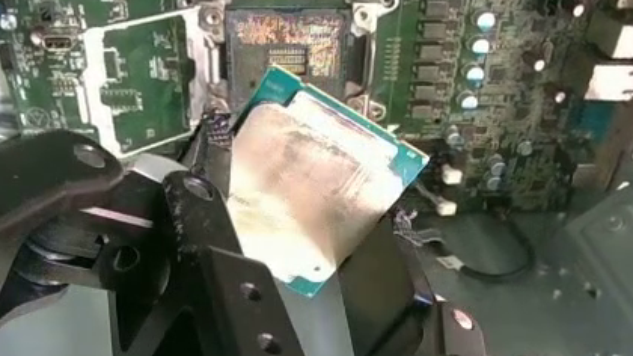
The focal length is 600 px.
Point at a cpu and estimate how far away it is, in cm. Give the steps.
Position in the image: (314, 181)
Edges: (233, 143), (370, 228)
Span in pixels = √((370 − 233)² + (228 − 143)²) = 161 px
Actual span ≈ 4.1 cm
Depth = focal length × actual span ÷ span in pixels = 600 × 4.1 ÷ 161 = 15.3 cm
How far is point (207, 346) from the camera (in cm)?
7.9
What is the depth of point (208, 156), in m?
0.132
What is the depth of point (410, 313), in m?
0.125
